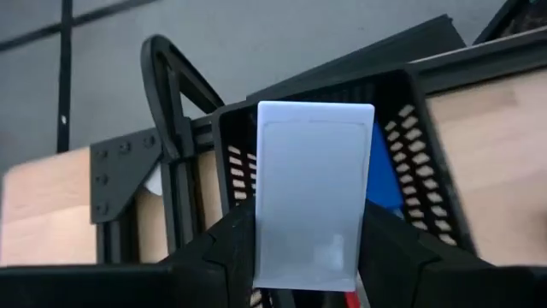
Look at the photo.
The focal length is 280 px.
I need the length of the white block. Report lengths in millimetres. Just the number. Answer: 60
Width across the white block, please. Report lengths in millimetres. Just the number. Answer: 34
